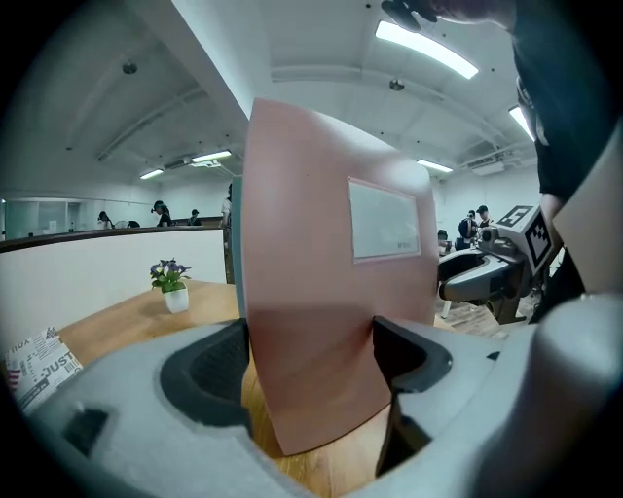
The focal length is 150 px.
The pink box at pixel x=311, y=292 is how far from the camera?
Looks like 7.7cm.
In terms of depth, which comes first from the camera: pixel x=302, y=261 or pixel x=219, y=255?
Closer: pixel x=302, y=261
Depth to pixel x=329, y=183, please.
8.5cm or so.
Camera distance of pixel x=392, y=202?
It's about 11.5cm away.
Let me know the depth of pixel x=406, y=291.
I'd say 10.8cm.
Pixel x=328, y=350 — depth?
Pixel x=328, y=350 sits about 8.1cm away.
How far is pixel x=182, y=207 from where the picture was taken?
It's 402.5cm away.
